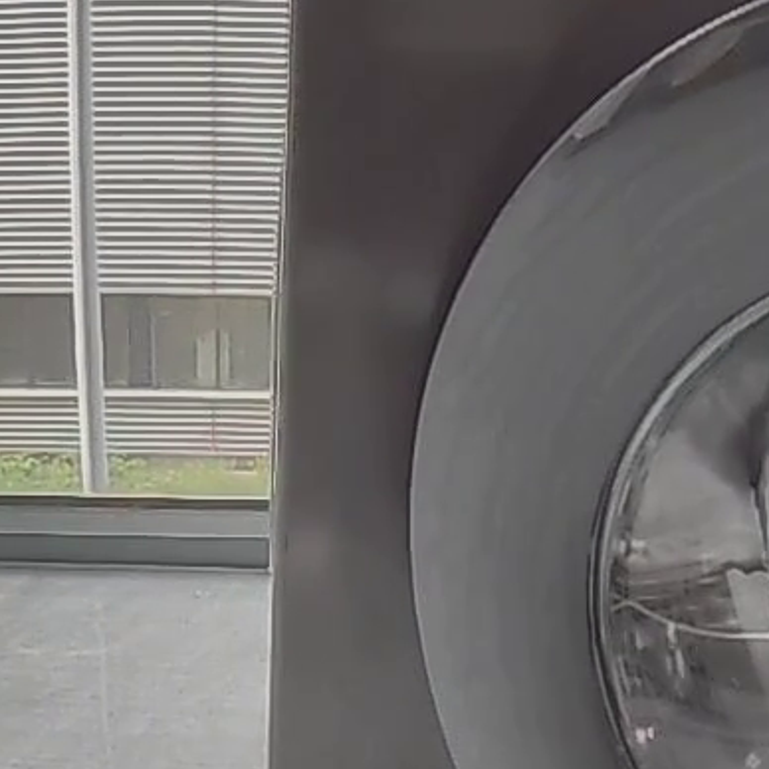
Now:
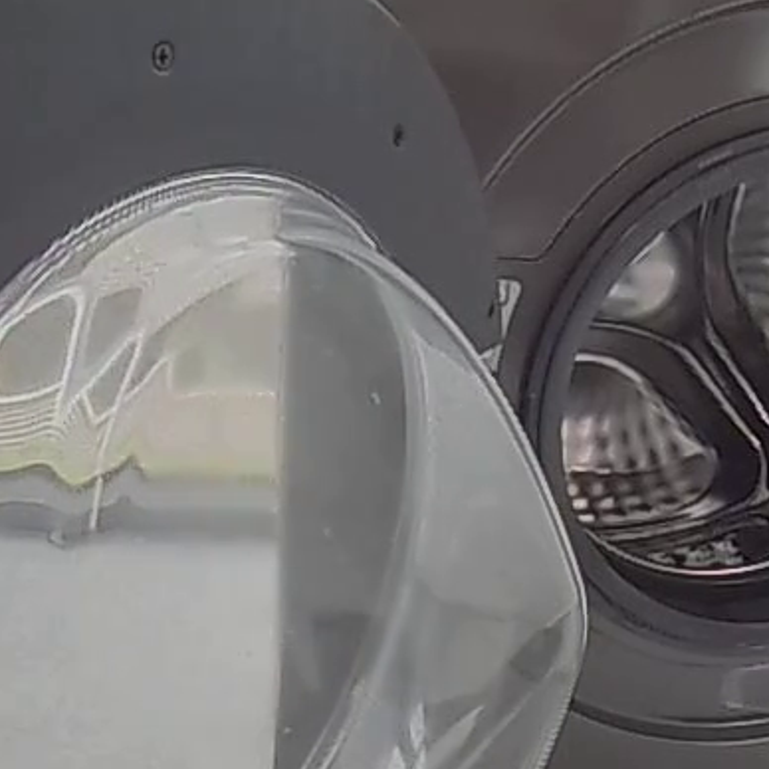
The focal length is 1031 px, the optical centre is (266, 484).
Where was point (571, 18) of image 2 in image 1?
[617, 21]
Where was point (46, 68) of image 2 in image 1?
moved
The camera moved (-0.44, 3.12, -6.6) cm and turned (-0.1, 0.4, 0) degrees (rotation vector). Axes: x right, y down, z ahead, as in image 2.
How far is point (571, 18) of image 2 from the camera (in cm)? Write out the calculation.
Same point in image 1: (617, 21)
Lens distortion: too large to triangulate
Estimated depth ≈ 45.5 cm
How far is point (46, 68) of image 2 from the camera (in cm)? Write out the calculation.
Same point in image 1: it moved, so can't triangulate
Estimated depth ≈ 23.3 cm
